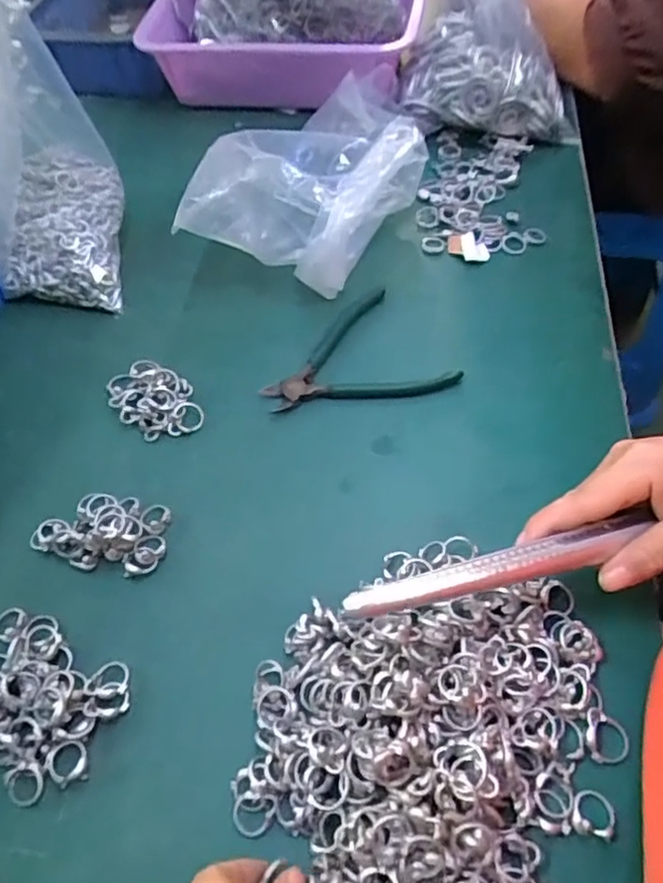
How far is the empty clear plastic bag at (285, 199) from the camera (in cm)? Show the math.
Edge pixels: (372, 83), (239, 250)
Physical size across the line of sight ≈ 18.3 cm
Apparent size = sqrt((372 - 239)^2 + (250 - 83)^2) = 213 px
Focal length ≈ 630 px
Depth = focal length * physical size / apparent size = 630 * 18.3 / 213 = 54.1 cm
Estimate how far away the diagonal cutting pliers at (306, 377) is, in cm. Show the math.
Edge pixels: (266, 398), (382, 288)
Physical size across the line of sight ≈ 12.9 cm
Apparent size = sqrt((382 - 266)^2 + (398 - 288)^2) = 160 px
Depth = focal length * physical size / apparent size = 630 * 12.9 / 160 = 50.8 cm
